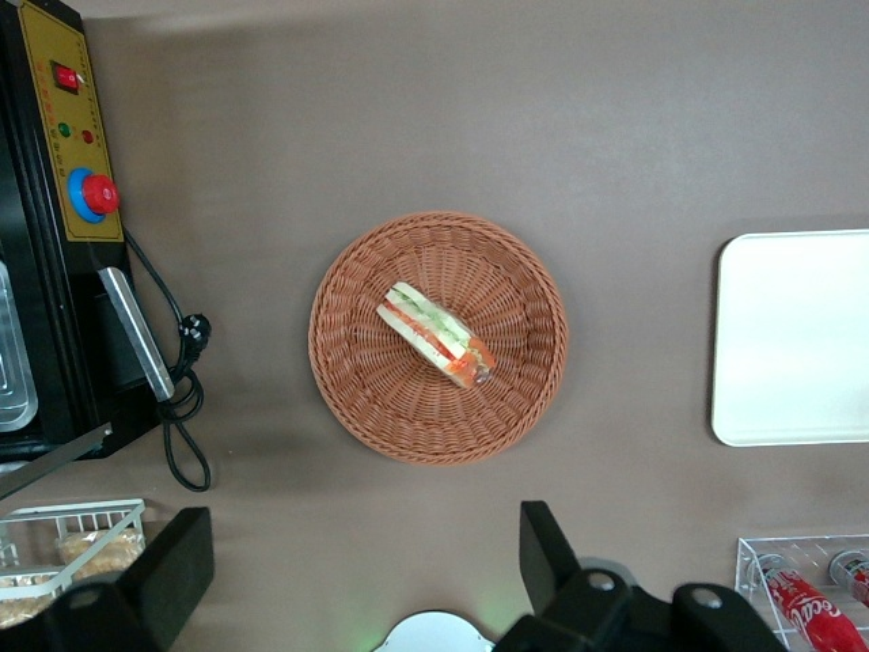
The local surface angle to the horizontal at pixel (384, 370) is 4°.
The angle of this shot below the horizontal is 81°.
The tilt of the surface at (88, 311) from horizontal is 89°.
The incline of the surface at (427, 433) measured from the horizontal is 42°.
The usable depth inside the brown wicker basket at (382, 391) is 4.1 cm.
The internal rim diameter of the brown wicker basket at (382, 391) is 27.5 cm.
